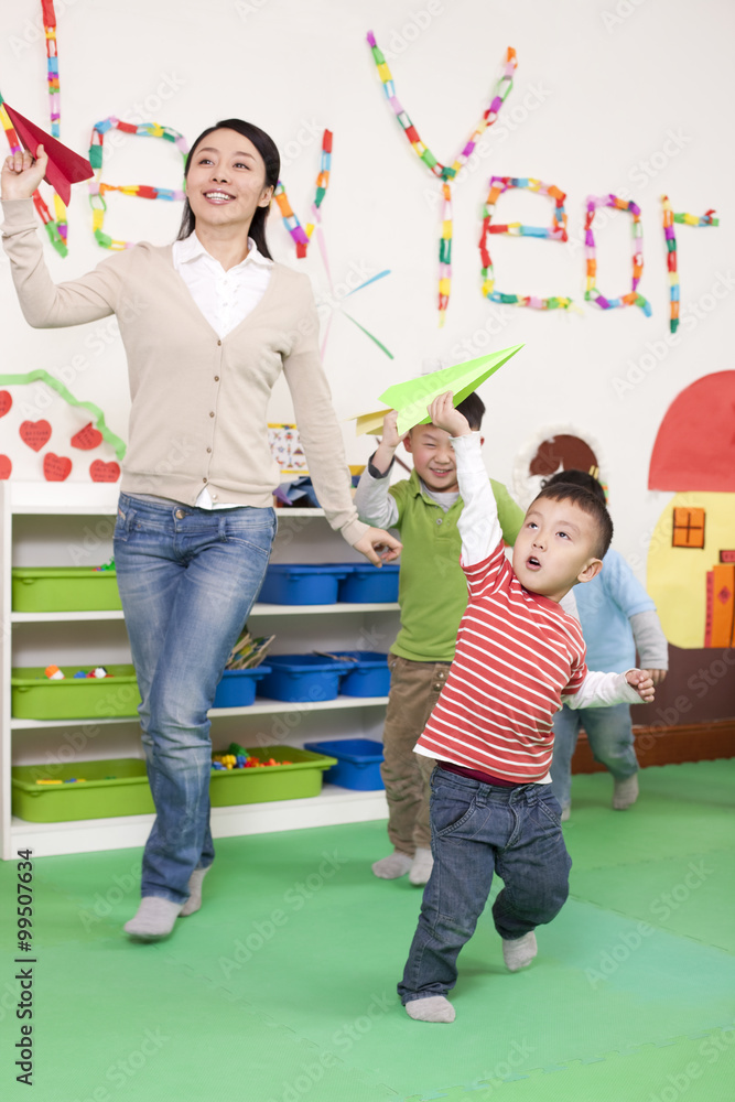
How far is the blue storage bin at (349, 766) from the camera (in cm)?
339.6
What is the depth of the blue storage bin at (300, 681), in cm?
330.5
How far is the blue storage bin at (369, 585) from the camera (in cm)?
343.2
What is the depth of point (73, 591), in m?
2.955
